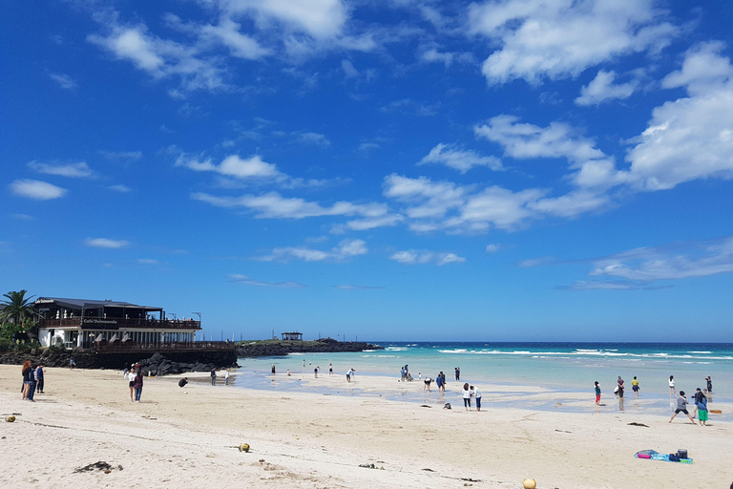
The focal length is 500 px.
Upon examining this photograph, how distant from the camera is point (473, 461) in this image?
1420cm

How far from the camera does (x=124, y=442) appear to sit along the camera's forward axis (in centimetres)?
1262

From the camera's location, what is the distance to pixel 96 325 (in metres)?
50.5

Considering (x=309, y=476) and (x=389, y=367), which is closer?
(x=309, y=476)

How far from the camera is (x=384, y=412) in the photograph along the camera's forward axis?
24.1m

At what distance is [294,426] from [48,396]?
1320 centimetres

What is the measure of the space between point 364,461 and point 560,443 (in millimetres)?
7765

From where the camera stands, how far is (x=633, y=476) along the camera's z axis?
1312 cm

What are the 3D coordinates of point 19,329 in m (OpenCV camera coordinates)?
(-37.24, 9.07, 53.72)

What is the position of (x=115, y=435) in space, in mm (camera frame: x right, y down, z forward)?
(-6954, 5285, 13891)

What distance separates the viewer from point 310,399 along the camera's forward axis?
29.3 meters

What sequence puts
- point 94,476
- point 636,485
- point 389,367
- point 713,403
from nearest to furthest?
point 94,476, point 636,485, point 713,403, point 389,367

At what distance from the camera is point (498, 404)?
28344 millimetres

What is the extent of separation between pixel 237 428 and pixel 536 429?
455 inches

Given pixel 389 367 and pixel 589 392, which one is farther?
pixel 389 367

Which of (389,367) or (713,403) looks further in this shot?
(389,367)

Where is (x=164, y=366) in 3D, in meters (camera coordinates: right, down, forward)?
(-19.05, 11.48, 47.22)

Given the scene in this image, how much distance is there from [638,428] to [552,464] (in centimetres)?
848

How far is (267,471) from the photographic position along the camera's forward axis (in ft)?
35.5

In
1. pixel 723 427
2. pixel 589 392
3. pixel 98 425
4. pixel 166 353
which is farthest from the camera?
pixel 166 353

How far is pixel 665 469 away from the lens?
13.8 metres

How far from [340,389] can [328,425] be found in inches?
696

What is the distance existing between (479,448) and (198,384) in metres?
27.9
